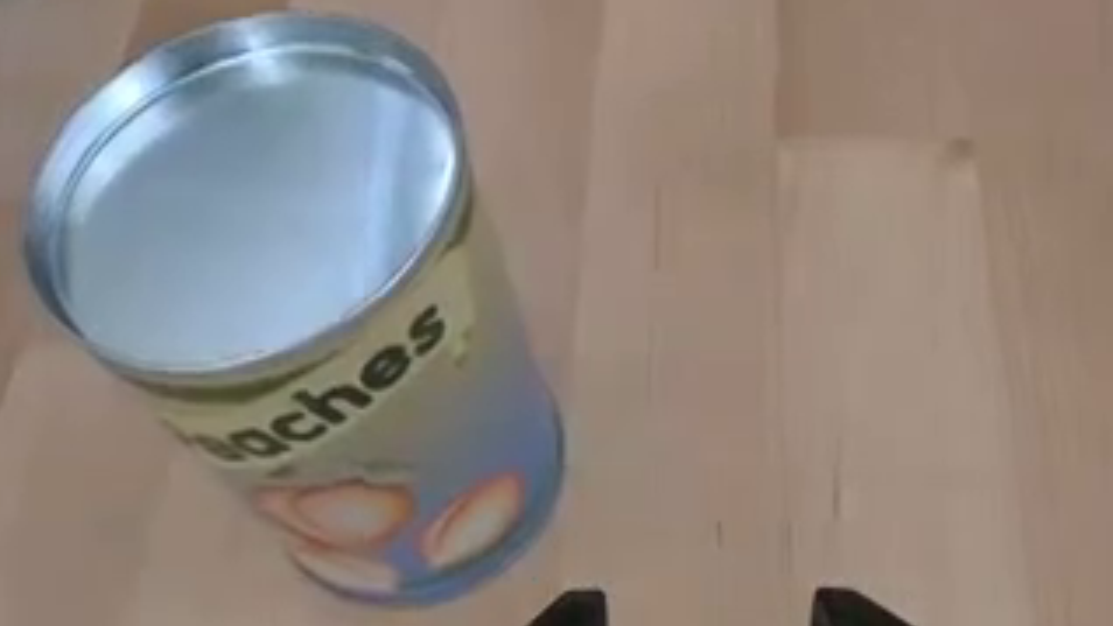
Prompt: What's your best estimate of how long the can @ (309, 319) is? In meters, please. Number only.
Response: 0.114

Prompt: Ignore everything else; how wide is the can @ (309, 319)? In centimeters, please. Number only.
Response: 5.9

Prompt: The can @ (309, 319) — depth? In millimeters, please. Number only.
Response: 155

